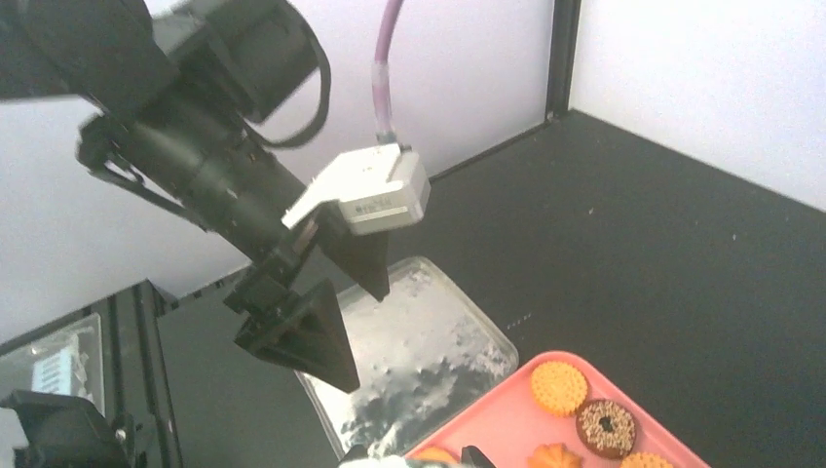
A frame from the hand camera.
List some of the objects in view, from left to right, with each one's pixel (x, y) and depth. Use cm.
clear plastic container: [68, 361]; 46.3 cm
silver metal tray: [425, 353]; 41.4 cm
pink tray: [506, 424]; 35.3 cm
orange pastry: [560, 389]; 35.8 cm
chocolate donut: [606, 428]; 32.5 cm

